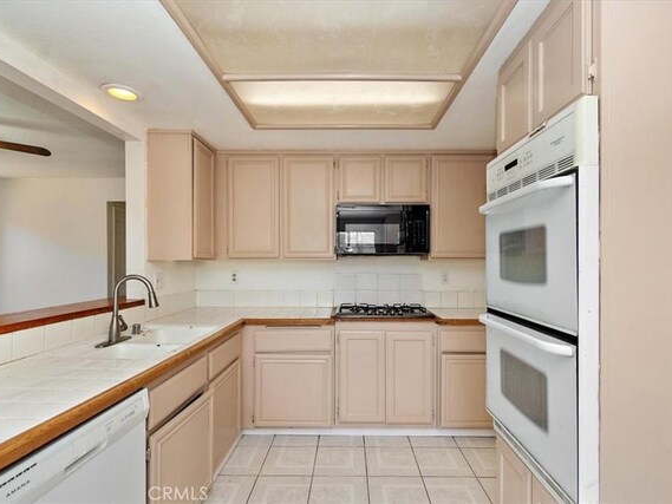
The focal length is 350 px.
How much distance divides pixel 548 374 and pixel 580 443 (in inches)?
7.6

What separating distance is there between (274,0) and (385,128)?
44.6 inches

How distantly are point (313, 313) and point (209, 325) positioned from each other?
32.6 inches

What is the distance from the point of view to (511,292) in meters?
1.30

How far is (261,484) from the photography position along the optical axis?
198cm

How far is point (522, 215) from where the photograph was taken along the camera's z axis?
1.21 metres

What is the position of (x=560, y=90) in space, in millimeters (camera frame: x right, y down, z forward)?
(705, -507, 1069)

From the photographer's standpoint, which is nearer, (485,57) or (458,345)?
(485,57)

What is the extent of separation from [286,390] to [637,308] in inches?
84.1

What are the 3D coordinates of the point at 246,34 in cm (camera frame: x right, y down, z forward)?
(-39, -95, 153)

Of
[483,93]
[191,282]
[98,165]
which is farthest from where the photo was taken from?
[98,165]

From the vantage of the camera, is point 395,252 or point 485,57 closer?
point 485,57

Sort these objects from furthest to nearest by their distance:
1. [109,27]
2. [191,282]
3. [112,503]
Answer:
[191,282] → [109,27] → [112,503]

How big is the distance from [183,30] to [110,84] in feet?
2.28

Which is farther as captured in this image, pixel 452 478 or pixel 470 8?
pixel 452 478

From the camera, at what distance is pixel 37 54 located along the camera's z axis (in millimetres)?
1491

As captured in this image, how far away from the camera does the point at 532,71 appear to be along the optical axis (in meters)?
1.24

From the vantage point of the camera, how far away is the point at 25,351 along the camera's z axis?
1.46 meters

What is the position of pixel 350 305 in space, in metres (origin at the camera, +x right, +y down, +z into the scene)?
(0.13, 0.45, 2.95)

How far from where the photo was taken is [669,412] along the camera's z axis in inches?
36.3

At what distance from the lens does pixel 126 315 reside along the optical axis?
209 cm

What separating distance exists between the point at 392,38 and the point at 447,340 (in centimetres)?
192

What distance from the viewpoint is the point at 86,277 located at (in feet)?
13.7
